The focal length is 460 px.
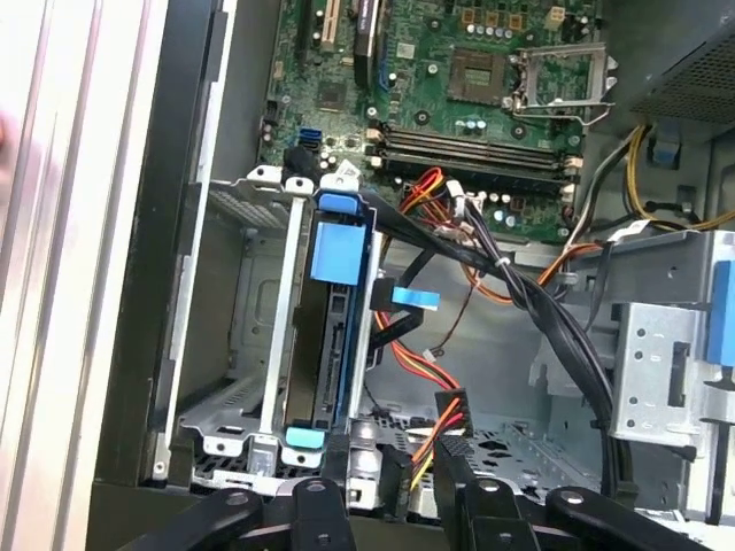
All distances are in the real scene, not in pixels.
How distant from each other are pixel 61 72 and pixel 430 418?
1.329 ft

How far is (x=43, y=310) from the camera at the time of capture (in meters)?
0.36

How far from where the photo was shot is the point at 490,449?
0.987ft

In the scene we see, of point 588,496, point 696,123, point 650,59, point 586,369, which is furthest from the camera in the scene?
point 696,123

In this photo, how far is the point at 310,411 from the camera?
0.21 metres

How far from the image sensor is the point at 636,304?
0.656 ft

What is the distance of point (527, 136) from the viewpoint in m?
0.35

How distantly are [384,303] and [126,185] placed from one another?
0.28 meters

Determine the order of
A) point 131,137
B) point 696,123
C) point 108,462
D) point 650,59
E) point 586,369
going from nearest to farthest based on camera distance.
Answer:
point 108,462
point 586,369
point 650,59
point 696,123
point 131,137

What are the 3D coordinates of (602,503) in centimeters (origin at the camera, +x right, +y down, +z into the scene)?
(5.6, 5.3, 10.7)

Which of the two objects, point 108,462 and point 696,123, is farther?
point 696,123

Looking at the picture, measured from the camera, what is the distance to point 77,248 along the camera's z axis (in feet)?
1.20

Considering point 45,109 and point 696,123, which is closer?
point 696,123

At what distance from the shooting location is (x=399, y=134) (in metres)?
0.34

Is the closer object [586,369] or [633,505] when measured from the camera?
[633,505]

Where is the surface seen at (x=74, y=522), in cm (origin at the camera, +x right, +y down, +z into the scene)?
(-23.0, 19.2, 35.7)

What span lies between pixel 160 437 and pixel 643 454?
22.7cm

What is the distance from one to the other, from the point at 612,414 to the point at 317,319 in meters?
0.14

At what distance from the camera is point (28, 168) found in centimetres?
36.7

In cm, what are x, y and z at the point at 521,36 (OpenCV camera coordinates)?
(12.3, -19.1, 35.2)

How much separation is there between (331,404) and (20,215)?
0.33 meters

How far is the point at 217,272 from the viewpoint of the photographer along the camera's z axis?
0.984 feet

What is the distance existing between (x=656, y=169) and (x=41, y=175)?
494 millimetres
